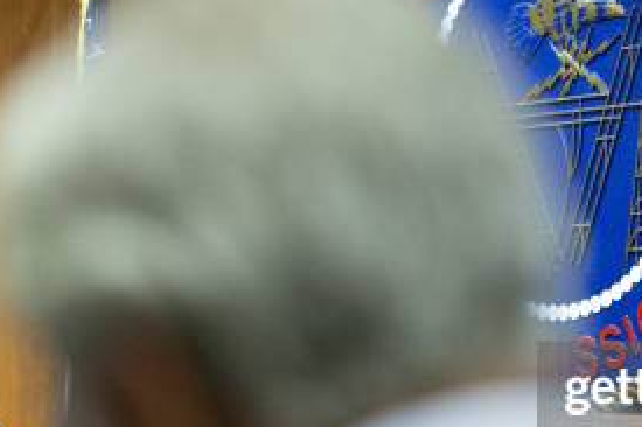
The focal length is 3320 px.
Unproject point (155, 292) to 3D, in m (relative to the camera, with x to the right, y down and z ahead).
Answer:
(-0.07, 0.03, 1.40)

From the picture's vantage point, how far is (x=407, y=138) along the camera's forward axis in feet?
4.63

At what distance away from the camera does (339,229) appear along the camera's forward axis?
138 centimetres

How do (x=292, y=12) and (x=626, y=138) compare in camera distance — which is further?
(x=626, y=138)

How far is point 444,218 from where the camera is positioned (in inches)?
55.4

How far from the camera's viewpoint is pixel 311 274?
138cm

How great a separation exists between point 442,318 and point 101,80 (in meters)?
0.20

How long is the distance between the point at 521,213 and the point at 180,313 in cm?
16

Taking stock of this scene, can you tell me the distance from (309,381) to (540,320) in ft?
0.54

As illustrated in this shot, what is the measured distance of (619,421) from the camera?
6131mm

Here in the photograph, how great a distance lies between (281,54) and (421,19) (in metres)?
0.08

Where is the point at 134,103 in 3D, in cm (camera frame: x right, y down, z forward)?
(-8, -5, 144)

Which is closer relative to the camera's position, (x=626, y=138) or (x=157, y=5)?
(x=157, y=5)

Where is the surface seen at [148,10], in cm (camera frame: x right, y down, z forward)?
(-8, -9, 154)

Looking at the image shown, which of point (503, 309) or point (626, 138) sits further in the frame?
point (626, 138)

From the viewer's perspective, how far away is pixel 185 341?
4.61 ft

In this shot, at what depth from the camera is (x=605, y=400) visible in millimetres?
7993

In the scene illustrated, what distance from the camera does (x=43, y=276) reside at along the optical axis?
1.45m

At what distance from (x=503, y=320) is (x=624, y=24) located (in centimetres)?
936

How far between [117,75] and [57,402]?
19cm

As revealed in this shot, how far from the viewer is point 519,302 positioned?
1.43m
